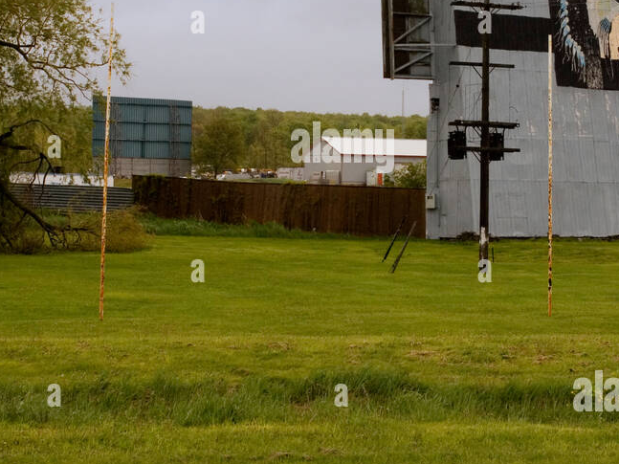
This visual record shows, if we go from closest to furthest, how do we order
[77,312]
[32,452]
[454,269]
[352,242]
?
1. [32,452]
2. [77,312]
3. [454,269]
4. [352,242]

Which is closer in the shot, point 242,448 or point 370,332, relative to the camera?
point 242,448

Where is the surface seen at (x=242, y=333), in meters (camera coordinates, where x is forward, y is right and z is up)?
(18.02, -1.10, -1.67)

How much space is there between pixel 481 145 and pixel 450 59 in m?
11.3

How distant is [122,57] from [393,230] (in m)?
17.2

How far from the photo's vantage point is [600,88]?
50701 millimetres

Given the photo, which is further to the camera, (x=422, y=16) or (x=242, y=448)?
(x=422, y=16)

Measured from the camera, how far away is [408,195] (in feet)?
165

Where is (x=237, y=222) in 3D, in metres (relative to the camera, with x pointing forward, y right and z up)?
(57.91, -3.81, 0.52)

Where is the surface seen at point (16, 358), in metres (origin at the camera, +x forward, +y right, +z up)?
(15.31, -4.07, -1.75)

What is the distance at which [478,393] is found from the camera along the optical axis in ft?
46.6

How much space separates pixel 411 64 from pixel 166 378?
3522 centimetres

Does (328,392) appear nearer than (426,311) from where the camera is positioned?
Yes

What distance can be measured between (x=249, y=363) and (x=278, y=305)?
22.5 ft

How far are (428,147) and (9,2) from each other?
20089mm

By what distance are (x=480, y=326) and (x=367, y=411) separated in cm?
652

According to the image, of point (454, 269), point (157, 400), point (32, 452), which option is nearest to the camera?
point (32, 452)

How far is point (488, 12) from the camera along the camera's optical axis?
119 feet

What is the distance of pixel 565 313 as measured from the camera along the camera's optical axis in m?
21.5

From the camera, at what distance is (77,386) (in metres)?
14.1

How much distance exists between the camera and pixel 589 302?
77.5 feet

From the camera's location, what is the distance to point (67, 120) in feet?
122

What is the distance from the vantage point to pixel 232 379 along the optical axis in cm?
1451
